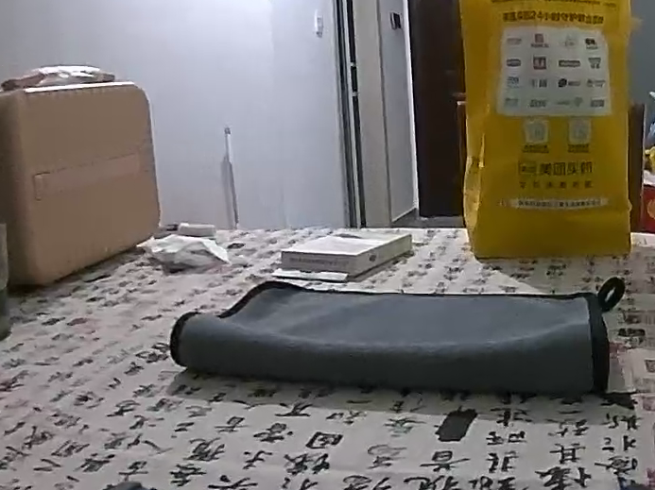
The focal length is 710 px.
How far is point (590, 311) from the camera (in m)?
0.460
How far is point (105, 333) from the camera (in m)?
0.582
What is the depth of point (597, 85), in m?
0.677
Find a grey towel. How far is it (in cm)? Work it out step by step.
Pixel: (464, 344)
Endpoints: (170, 341), (607, 337)
Span in pixels = sqrt((607 - 170)^2 + (341 - 337)^2) = 437 px
Real span ≈ 28.9 cm
Depth = focal length * real span / span in pixels = 710 * 28.9 / 437 = 47.0 cm
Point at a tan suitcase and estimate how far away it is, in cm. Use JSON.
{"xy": [60, 164], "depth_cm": 73.6}
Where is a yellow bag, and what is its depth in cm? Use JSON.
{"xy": [542, 42], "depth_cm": 65.5}
